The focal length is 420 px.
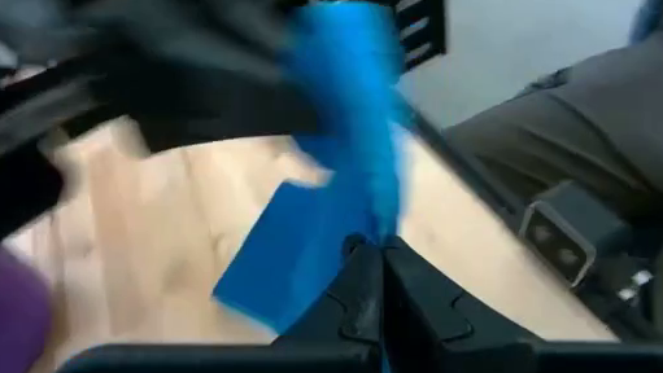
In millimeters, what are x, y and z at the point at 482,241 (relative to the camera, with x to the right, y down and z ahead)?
(100, 37, 278)

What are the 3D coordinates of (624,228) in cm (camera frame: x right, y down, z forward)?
(14.9, 2.1, 20.8)

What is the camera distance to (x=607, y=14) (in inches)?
59.74

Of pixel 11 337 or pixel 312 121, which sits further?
pixel 11 337

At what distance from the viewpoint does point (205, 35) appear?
0.458 feet

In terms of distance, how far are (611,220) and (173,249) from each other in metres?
0.302

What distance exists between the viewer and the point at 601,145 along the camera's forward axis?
544 millimetres

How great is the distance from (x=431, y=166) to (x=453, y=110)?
45.59 inches

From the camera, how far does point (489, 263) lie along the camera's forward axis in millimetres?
267

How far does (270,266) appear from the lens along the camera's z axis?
292 mm

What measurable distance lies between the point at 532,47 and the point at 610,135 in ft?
3.723

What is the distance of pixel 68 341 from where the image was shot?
1.028ft

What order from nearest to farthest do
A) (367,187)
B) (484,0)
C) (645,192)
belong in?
(367,187) → (645,192) → (484,0)

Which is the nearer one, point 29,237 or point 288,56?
point 288,56

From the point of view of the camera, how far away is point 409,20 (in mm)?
606

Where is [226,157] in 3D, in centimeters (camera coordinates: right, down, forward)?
(-9.6, -2.7, 38.9)

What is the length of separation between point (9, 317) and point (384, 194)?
0.311m

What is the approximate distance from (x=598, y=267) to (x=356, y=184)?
0.185 meters

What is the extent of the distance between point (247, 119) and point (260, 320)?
176mm

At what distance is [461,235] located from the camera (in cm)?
28.4

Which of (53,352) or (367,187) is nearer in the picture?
(367,187)

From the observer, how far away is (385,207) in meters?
0.095

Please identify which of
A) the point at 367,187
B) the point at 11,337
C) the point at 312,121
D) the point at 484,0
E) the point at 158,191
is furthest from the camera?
the point at 484,0
